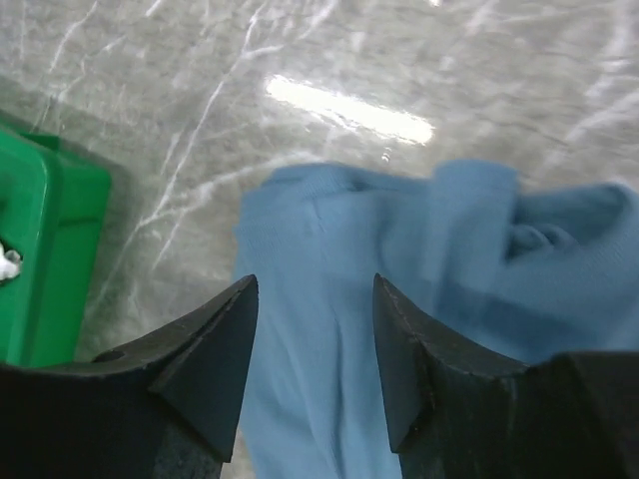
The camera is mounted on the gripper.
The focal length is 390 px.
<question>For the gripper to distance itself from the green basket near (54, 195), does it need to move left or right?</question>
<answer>right</answer>
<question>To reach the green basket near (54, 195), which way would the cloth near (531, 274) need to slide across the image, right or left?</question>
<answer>left</answer>
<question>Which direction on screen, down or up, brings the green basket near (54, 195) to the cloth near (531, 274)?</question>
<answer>down</answer>
